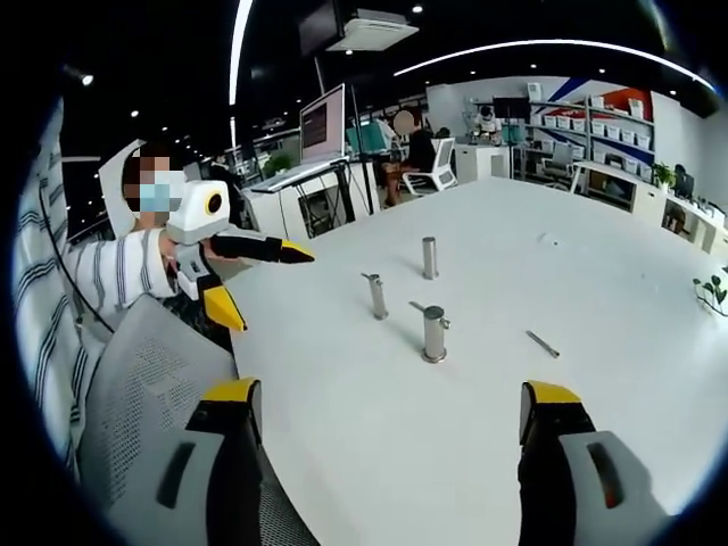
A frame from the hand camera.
In three-dimensional space, how far apart are the surface at (537,179) and the surface at (443,283), in cm? Roughly is fine. Number only.

494

From where the camera sits, does the surface at (322,395) lie nearer than the surface at (443,283)? Write 1 for yes and 0 for no.

1

Need to know the nearer one: the surface at (247,408) or the surface at (524,373).

surface at (247,408)

